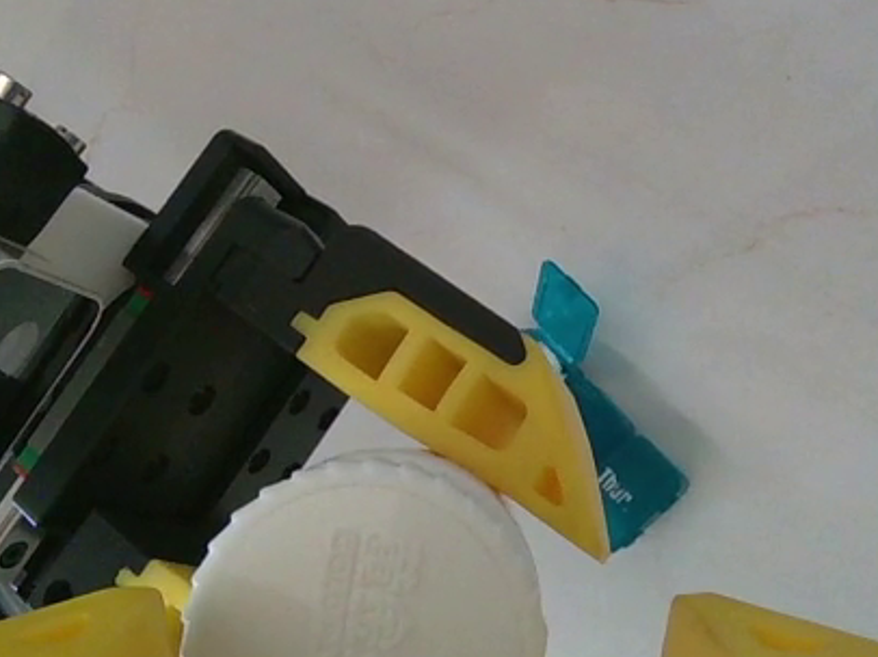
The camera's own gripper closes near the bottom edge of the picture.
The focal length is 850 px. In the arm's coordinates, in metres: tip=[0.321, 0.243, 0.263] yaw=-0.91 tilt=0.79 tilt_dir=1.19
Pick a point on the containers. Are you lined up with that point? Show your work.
Containers: pixel (615, 446)
Spot straight below the gripper: (416, 629)
Offset right in the picture ~ -0.031 m (as if seen from straight overhead; perspective puts the point's pixel right of the landing spot)
Offset up in the picture ~ 0.032 m
Picture right, in the arm's axes = (cos(yaw), sin(yaw)) = (cos(-0.91), sin(-0.91)) = (0.614, -0.790)
Picture up, in the arm's axes = (-sin(yaw), cos(yaw)) = (0.790, 0.614)
Move = offset right * picture right + offset up * picture up = -0.031 * (0.614, -0.790) + 0.032 * (0.790, 0.614) = (0.006, 0.044) m
Goal = tip + move = (0.321, 0.243) + (0.006, 0.044) = (0.327, 0.287) m
Length of the move = sqrt(0.006**2 + 0.044**2) = 0.044 m
Lined up (within 0.02 m)? 0.044 >= 0.02, so no
